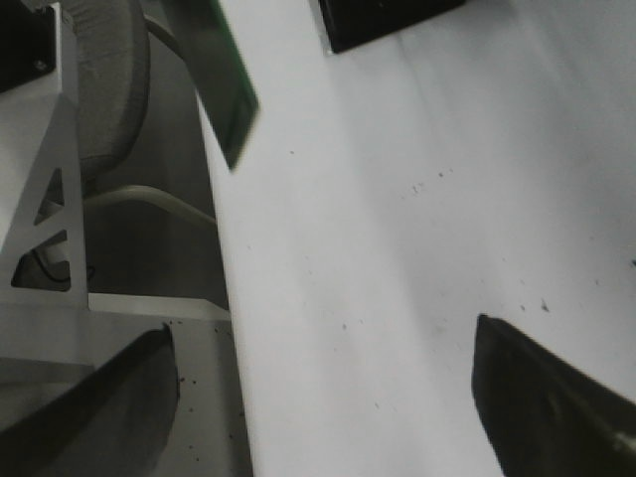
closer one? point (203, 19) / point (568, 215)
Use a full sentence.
Measured from the camera, the closer of point (203, 19) and point (568, 215) is point (203, 19).
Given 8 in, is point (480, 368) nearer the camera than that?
yes
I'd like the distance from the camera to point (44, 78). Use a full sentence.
In this image, the depth of point (44, 78) is roughly 16.3 in.
